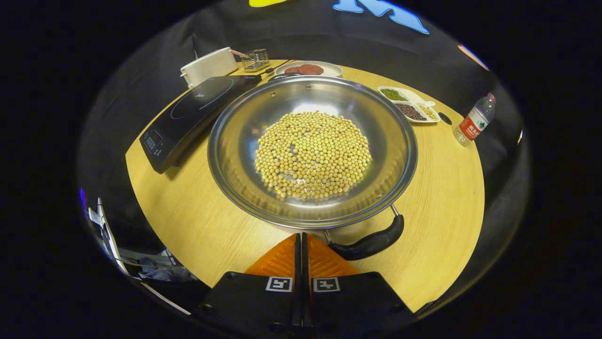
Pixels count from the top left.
d(point x=242, y=91, the shiny steel pot located at x=400, y=141)	33.3 centimetres
point x=299, y=238 z-depth	12.5 centimetres
distance camera to the black induction cooktop located at x=188, y=113	24.2 centimetres
